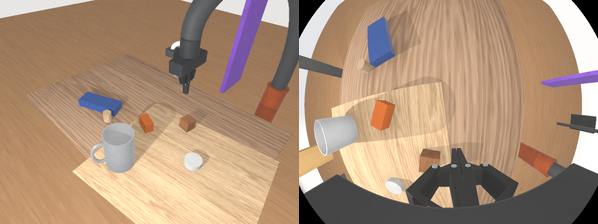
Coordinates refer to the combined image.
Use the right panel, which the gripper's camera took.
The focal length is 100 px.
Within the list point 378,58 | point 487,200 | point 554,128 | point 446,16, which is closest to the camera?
point 378,58

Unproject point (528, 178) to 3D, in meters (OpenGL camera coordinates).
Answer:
(1.457, -1.215, -1.206)

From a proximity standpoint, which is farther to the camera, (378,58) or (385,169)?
(385,169)

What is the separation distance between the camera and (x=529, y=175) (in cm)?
120.2

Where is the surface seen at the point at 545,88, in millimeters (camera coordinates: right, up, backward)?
(1554, 369, -1114)

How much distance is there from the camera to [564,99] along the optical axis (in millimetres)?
1158

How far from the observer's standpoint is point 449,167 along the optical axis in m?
0.072

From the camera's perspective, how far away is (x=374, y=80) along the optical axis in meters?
0.202

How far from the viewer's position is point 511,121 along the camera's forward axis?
223 mm

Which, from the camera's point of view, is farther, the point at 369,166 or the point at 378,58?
the point at 369,166

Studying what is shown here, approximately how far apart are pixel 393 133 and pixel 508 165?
31.3 cm

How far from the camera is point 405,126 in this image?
0.211m

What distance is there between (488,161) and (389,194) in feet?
1.071

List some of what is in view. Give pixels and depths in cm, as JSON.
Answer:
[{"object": "cap", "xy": [394, 185], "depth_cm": 20.0}, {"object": "mug", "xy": [340, 132], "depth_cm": 14.1}, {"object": "cylinder", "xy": [364, 66], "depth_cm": 16.9}, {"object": "block", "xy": [428, 159], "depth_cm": 17.9}]

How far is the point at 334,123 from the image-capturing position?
133 mm

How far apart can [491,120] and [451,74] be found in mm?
134

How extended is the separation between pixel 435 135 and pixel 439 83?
10.8 centimetres

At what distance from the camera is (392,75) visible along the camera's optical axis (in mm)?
204
